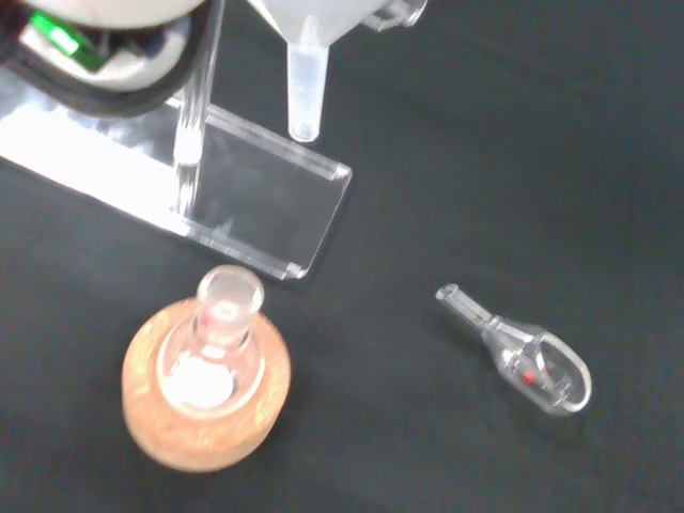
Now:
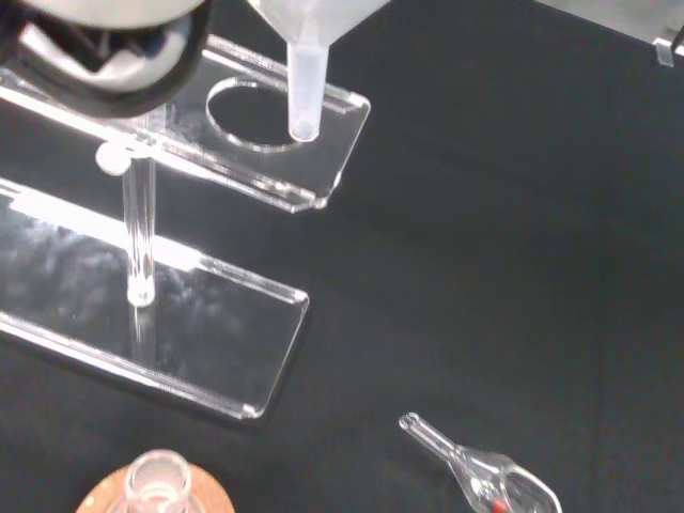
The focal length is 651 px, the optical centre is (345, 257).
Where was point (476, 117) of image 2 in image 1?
[515, 22]
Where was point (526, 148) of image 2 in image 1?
[563, 56]
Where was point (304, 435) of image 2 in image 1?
[344, 298]
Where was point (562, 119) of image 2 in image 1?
[599, 32]
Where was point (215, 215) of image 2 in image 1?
[257, 89]
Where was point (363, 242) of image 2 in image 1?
[403, 129]
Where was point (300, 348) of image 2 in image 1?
[341, 220]
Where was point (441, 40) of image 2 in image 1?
out of view
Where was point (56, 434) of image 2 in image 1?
[107, 274]
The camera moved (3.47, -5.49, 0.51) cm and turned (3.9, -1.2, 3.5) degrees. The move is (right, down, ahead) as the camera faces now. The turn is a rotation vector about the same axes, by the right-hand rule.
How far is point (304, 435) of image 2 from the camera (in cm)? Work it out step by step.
Match in image 1: (344, 298)
Lens distortion: small
With the camera's turn undone = (344, 298) rotated by (-3.9, 1.2, -3.5) degrees = (362, 342)
Parallax in y = 342 - 435 = -93 px
Pixels from centre = 342 - 257 = 85 px
Depth = (focal length × move down - pixels from centre × move ahead) / parallax = (651 × (-5.49) - 85 × 0.51) / (-93) = (-3573.99 - 43.35) / (-93) = -3617.34 / (-93) = 38.9 cm
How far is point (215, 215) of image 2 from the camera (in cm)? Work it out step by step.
Match in image 1: (257, 89)
Lens distortion: small
With the camera's turn undone = (257, 89) rotated by (-3.9, 1.2, -3.5) degrees = (263, 141)
Parallax in y = 141 - 215 = -74 px
Pixels from centre = 141 - 257 = -116 px
Depth = (focal length × move down - pixels from centre × move ahead) / parallax = (651 × (-5.49) - (-116) × 0.51) / (-74) = (-3573.99 - (-59.16)) / (-74) = -3514.83 / (-74) = 47.5 cm
